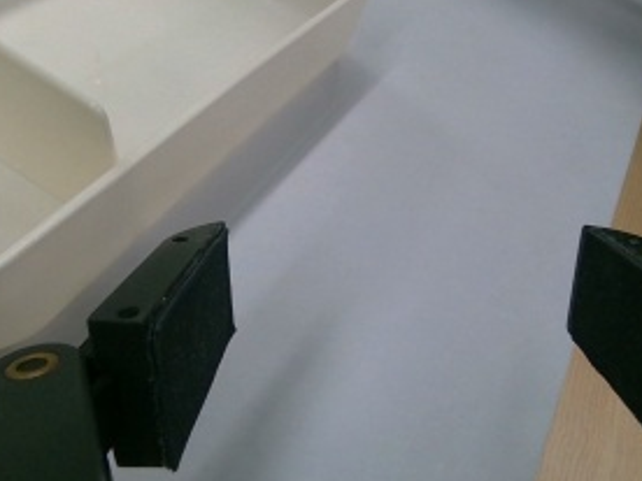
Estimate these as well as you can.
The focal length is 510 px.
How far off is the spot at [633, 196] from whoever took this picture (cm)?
It's 27.0 centimeters away.
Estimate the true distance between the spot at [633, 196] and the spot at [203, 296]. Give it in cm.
About 26.9 centimeters apart.
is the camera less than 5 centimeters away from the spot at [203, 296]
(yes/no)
No
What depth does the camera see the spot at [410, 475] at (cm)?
15.7 centimeters.
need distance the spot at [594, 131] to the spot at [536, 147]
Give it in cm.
About 4.9 centimeters, straight-line.
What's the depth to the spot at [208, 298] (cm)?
Estimated at 8.9 centimeters.
